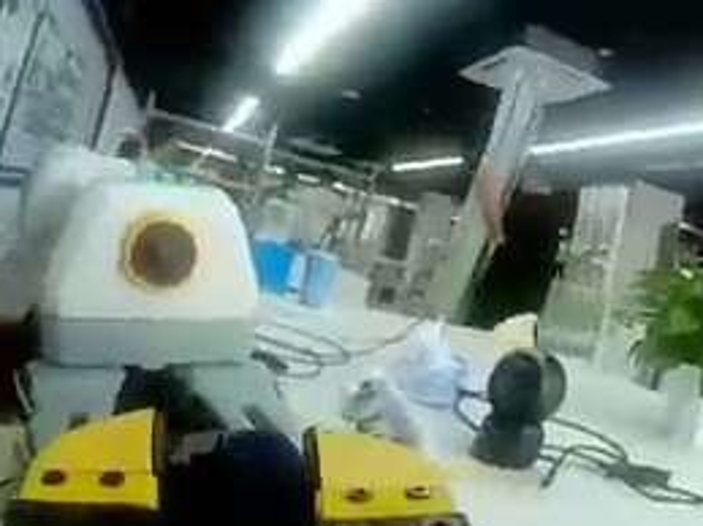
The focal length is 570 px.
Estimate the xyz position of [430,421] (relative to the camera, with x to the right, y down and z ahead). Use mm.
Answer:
(110, 217, 754)

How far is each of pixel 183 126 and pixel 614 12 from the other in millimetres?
4184

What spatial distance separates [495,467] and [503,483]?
47 millimetres

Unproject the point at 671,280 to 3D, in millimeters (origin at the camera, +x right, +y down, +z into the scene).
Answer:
(535, 55, 852)

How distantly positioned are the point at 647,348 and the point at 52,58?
3.76 metres

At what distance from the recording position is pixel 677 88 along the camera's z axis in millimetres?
3646

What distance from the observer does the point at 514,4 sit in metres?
3.31

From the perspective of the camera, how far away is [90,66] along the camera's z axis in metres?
4.32

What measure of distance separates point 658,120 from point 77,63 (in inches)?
185.31

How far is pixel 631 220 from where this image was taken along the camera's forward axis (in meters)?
4.53

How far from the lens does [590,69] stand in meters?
3.64

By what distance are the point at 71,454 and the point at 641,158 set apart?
5.40 meters

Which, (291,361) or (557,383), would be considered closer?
(557,383)

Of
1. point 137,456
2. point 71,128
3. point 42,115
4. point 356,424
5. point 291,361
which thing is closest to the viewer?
point 137,456

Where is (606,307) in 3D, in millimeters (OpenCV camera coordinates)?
(1501, 319, 3144)

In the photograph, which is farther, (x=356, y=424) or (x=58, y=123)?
(x=58, y=123)

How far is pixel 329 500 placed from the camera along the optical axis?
78mm

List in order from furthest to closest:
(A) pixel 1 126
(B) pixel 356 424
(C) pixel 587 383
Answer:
1. (A) pixel 1 126
2. (C) pixel 587 383
3. (B) pixel 356 424

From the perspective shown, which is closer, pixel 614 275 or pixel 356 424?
pixel 356 424

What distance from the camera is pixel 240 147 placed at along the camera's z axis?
215.09 inches

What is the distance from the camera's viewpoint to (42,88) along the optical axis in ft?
10.72

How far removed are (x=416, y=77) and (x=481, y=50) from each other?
3.471ft

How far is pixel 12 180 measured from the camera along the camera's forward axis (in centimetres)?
320.4
